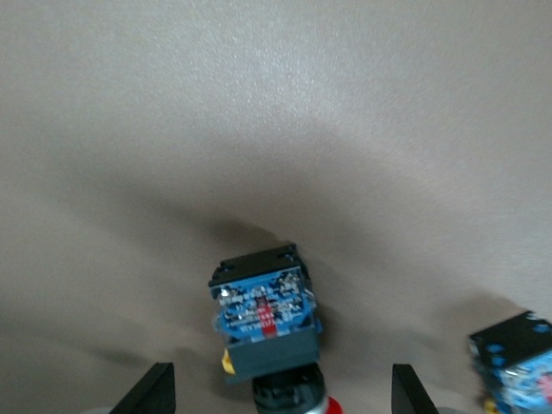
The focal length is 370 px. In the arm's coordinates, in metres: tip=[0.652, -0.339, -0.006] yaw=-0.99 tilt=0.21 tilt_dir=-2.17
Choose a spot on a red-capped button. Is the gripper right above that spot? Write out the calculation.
Red-capped button: pixel (268, 357)
Going straight down, the gripper lands at: (284, 371)
Offset right in the image ≈ -0.006 m
Offset up in the image ≈ 0.012 m
Image right, in the arm's axes = (cos(yaw), sin(yaw)) = (cos(-0.99), sin(-0.99)) = (0.549, -0.836)
Image up, in the arm's axes = (-sin(yaw), cos(yaw)) = (0.836, 0.549)
Move = offset right × image right + offset up × image up = -0.006 × (0.549, -0.836) + 0.012 × (0.836, 0.549) = (0.007, 0.012) m
Goal = tip + move = (0.652, -0.339) + (0.007, 0.012) = (0.659, -0.327) m
Distance to move = √(0.007² + 0.012²) = 0.014 m
Lined up (within 0.02 m)? 0.014 < 0.02, so yes
